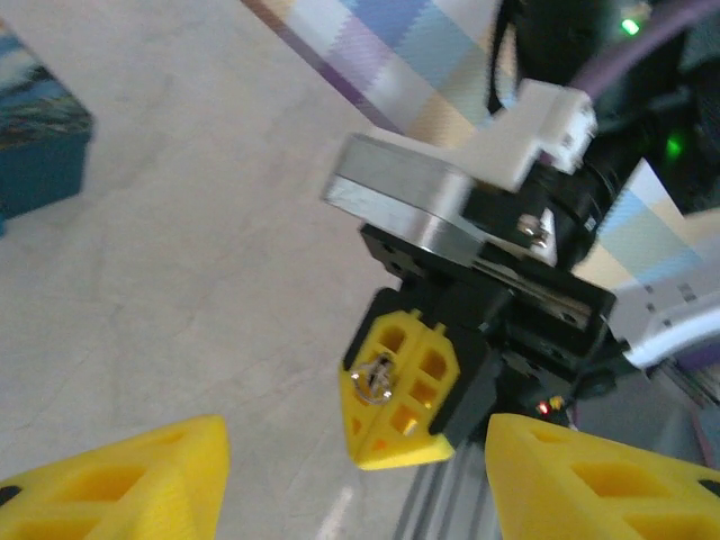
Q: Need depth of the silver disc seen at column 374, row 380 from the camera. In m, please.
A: 0.173 m or so.
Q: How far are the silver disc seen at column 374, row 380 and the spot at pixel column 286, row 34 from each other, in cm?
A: My estimate is 73.2 cm.
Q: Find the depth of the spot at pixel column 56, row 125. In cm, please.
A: Roughly 30.0 cm.
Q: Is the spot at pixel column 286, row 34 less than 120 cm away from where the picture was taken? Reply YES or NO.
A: YES
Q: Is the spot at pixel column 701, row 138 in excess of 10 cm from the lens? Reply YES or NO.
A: YES
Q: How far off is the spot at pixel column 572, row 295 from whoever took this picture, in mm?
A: About 155 mm from the camera.
